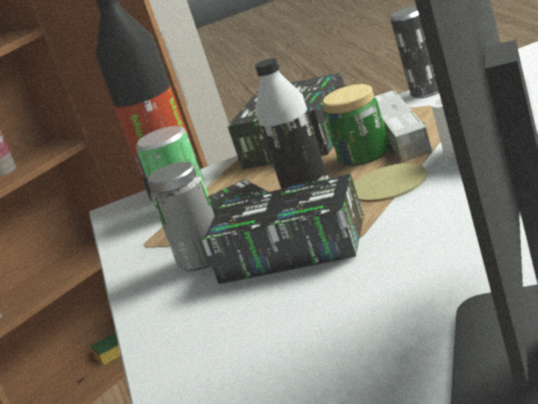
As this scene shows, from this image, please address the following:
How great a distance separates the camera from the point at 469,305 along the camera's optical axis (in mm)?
1058

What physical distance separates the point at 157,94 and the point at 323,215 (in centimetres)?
43.1

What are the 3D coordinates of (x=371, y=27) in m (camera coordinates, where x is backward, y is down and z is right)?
(-4.867, -0.782, 0.462)

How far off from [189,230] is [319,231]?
0.177 m

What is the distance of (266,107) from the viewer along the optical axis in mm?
1406

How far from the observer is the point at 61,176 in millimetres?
2645

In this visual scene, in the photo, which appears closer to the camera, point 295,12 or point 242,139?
point 242,139

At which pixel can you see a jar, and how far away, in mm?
(182, 213), 1317 mm

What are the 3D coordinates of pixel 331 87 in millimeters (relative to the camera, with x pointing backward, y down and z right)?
(-1630, -172, 94)

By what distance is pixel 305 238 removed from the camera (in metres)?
1.248

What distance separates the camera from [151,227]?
153.5cm

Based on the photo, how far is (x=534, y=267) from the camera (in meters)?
0.898

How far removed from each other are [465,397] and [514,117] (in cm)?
24.6

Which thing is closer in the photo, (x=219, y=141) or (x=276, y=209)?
(x=276, y=209)

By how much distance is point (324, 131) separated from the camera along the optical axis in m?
1.577

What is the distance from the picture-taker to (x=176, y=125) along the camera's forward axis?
158.9cm

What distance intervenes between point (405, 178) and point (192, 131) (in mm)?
975

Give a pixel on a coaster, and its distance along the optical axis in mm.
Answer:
[390,182], 1405 mm

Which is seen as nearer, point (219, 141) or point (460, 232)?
point (460, 232)
